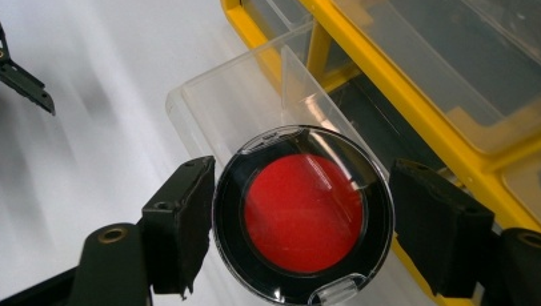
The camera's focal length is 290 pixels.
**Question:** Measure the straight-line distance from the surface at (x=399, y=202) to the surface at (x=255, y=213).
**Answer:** 45 millimetres

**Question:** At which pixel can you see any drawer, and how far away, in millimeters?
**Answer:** (x=237, y=100), 264 millimetres

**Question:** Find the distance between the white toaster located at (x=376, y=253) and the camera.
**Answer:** no white toaster in this image

